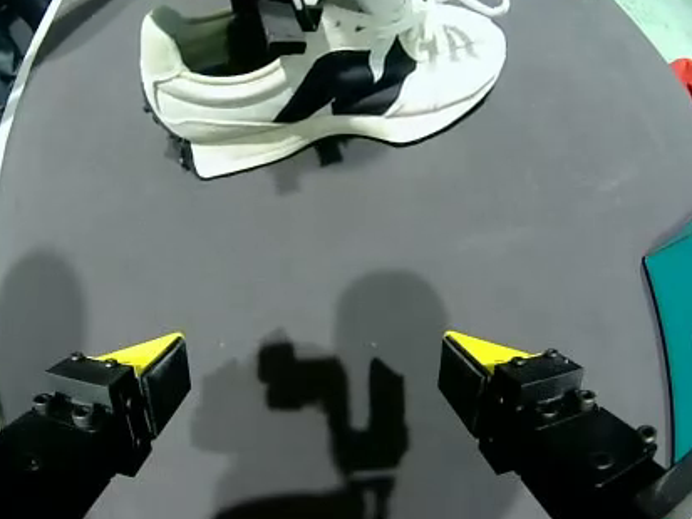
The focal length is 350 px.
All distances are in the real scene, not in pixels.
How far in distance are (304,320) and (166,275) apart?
10.3cm

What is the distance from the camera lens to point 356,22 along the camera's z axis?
6.74 inches

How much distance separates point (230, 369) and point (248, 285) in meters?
0.058

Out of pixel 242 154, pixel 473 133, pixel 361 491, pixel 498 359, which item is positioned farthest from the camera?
pixel 473 133

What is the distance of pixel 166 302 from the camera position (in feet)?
0.738

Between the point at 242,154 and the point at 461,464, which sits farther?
the point at 242,154

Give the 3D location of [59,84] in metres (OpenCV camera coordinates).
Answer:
(-0.337, -0.196, 0.278)

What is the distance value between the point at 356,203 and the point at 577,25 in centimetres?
42.2

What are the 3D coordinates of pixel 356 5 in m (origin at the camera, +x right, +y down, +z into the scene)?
(0.009, -0.141, 0.163)

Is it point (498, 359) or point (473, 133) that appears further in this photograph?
point (473, 133)

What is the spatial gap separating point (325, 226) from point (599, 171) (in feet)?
0.859

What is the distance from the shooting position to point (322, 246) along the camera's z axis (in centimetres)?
24.0

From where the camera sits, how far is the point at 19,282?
21.9 cm

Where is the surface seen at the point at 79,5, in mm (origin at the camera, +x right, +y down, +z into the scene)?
(-410, -381, 324)

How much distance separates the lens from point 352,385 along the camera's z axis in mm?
217

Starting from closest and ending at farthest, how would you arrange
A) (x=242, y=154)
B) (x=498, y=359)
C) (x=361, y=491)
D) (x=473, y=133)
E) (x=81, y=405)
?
1. (x=81, y=405)
2. (x=498, y=359)
3. (x=361, y=491)
4. (x=242, y=154)
5. (x=473, y=133)

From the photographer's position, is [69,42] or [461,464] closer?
[461,464]

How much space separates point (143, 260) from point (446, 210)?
0.226 metres

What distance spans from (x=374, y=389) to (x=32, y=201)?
0.343 meters

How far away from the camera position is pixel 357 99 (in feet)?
0.720

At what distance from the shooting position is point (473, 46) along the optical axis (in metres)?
0.226

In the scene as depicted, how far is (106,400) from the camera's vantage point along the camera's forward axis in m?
0.063

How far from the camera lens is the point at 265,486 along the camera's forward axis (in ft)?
0.643
